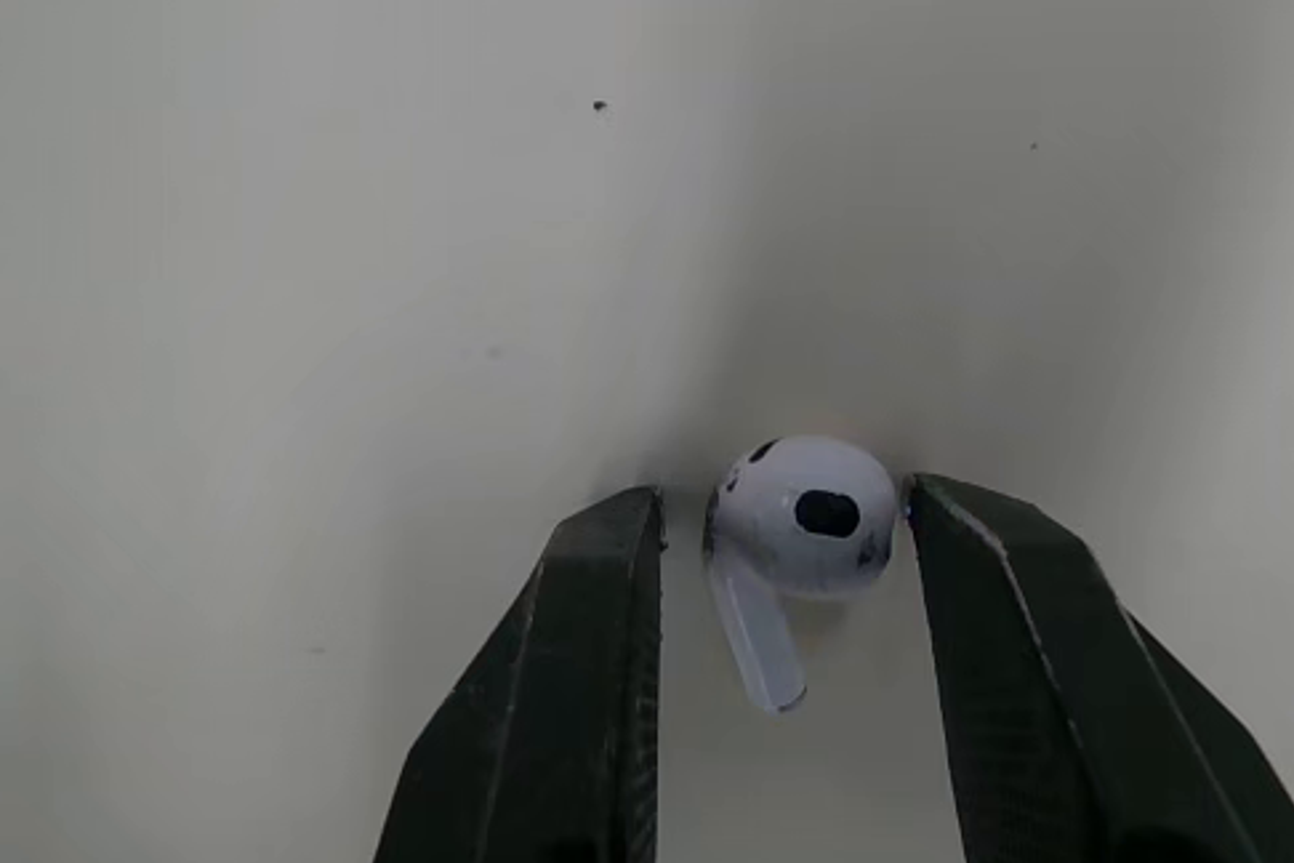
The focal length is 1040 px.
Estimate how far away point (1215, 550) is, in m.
0.103
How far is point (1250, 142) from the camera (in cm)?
9.0
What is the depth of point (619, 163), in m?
0.089
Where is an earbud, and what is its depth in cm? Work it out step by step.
Pixel: (802, 512)
Edges: (729, 640), (851, 446)
Span in the image = √((851 - 729)² + (640 - 446)²) = 229 px
True span ≈ 2.2 cm
Distance from the camera = focal length × true span / span in the image = 1040 × 2.2 / 229 = 10.0 cm
